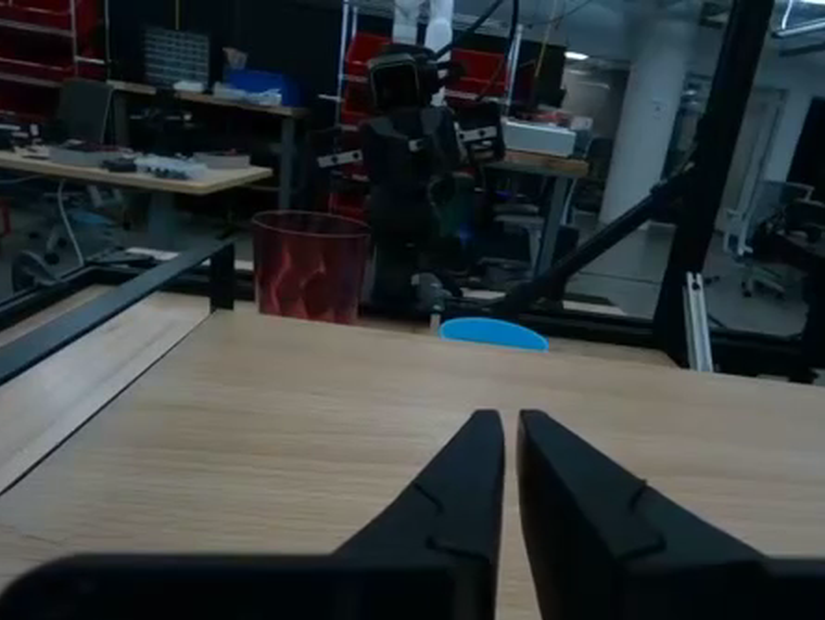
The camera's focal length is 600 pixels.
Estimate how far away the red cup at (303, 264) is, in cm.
44.3
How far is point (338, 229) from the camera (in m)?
0.473
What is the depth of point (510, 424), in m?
0.225
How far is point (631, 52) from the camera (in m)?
3.654
